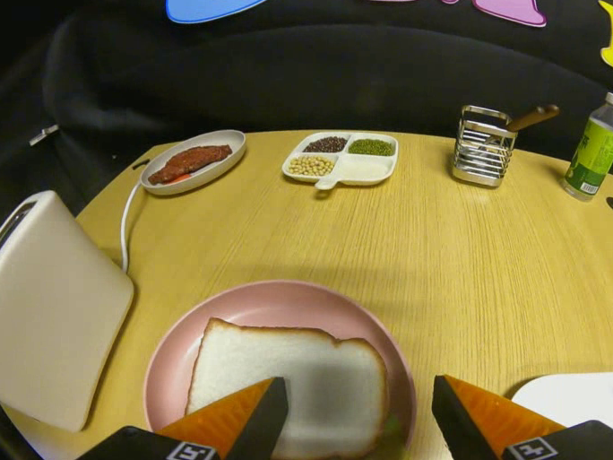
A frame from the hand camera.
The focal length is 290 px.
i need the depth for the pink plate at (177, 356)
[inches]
Around 8.1 inches.
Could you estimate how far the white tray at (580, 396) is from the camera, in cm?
Depth: 11.3 centimetres.
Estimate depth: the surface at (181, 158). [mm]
About 504 millimetres from the camera.
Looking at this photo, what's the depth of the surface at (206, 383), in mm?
Depth: 161 millimetres.
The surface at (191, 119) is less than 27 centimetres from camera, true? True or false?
false
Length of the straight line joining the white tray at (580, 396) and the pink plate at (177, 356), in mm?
334 millimetres
